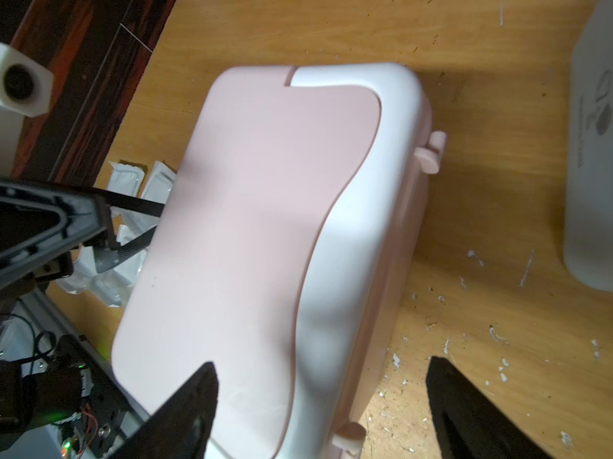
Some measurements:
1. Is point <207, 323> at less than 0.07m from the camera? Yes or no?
no
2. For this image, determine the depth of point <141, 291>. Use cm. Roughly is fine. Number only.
17
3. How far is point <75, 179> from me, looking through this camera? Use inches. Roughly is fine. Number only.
23
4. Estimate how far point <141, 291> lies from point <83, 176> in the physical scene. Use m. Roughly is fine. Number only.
0.60
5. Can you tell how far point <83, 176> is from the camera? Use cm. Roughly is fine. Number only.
60
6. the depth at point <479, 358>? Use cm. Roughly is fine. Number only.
21
